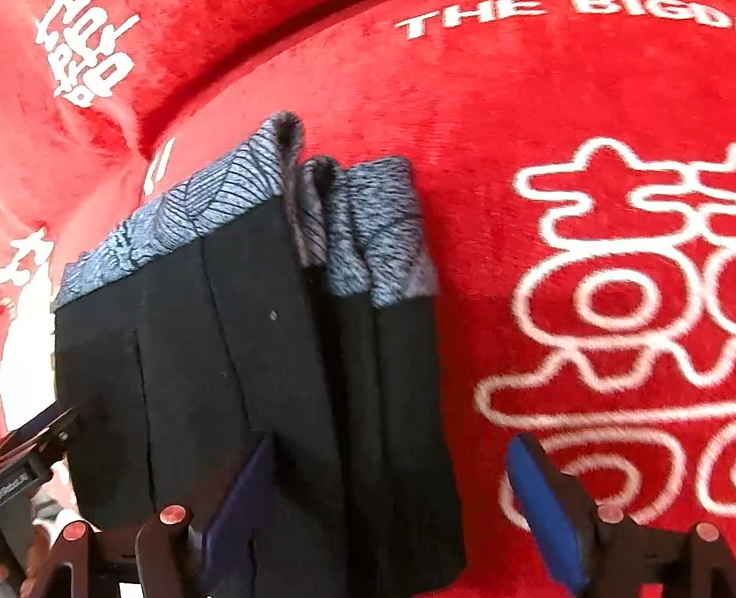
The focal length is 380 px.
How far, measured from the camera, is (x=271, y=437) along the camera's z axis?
4.47 inches

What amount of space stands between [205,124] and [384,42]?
0.629ft

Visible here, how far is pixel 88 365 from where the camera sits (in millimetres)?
188

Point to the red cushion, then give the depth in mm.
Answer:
[643,139], 142 mm

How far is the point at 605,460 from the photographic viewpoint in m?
0.13

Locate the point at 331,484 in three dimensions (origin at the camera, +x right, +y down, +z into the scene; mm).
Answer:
(-13, 61, 113)

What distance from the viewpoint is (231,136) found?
0.29m

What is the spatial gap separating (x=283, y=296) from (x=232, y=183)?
48 millimetres

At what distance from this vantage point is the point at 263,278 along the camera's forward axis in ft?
0.41

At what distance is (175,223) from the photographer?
0.15 metres

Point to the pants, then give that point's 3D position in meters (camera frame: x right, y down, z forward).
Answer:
[254,388], at (-0.041, 0.031, 0.128)

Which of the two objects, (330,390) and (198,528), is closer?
(198,528)

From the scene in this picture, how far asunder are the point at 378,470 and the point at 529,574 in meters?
0.11

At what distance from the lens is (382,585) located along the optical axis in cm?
10.7

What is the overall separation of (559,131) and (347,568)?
222 millimetres

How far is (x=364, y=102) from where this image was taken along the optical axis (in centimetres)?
22.6

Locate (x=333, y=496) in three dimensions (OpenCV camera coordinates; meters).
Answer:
(-0.012, 0.065, 0.112)

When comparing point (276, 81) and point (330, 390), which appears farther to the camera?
point (276, 81)

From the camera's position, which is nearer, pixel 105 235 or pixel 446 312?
pixel 446 312
